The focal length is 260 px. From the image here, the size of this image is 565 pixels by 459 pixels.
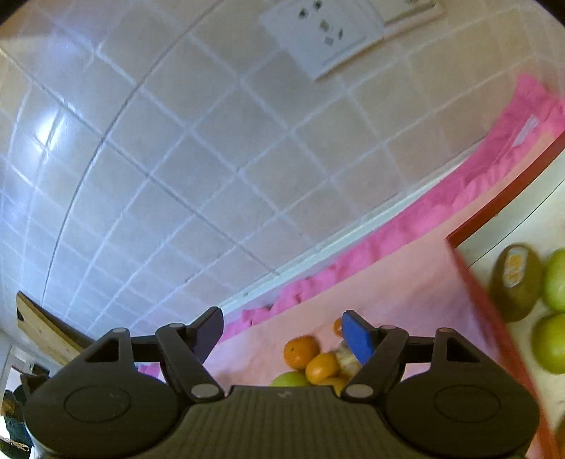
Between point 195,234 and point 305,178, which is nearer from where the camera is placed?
point 305,178

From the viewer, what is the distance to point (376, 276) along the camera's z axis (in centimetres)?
29.7

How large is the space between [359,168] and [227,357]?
1.091ft

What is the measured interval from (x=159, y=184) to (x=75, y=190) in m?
0.14

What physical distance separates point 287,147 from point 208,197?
0.11 m

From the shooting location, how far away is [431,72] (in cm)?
20.1

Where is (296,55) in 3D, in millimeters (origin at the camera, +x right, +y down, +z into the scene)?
(12, -180, 197)

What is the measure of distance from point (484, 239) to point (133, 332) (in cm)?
67.2

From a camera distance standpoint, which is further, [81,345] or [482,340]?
[81,345]

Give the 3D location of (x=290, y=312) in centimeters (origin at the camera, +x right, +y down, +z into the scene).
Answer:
(1.0, 8.3, 35.8)

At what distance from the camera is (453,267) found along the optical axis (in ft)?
0.78

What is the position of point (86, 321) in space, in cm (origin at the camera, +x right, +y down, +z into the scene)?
(-48.6, 17.3, 51.2)

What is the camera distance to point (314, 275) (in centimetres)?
38.0

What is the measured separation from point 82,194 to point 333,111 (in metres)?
0.33

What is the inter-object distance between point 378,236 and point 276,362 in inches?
8.27

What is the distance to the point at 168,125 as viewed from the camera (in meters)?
0.24

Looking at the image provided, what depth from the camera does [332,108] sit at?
237 mm

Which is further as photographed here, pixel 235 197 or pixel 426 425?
pixel 235 197

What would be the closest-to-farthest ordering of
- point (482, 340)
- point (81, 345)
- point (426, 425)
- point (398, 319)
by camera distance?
point (426, 425)
point (482, 340)
point (398, 319)
point (81, 345)

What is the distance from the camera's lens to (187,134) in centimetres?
24.8

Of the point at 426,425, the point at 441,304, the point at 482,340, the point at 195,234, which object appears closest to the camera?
the point at 426,425

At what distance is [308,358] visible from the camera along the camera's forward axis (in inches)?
11.17

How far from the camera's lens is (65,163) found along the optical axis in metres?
0.25
